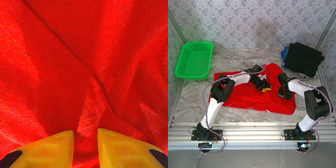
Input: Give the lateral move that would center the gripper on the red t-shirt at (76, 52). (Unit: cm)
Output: 0.5 cm left
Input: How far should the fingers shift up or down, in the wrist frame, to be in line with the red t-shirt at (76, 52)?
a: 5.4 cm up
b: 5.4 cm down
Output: a
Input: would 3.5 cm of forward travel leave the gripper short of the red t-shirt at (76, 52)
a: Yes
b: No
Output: b
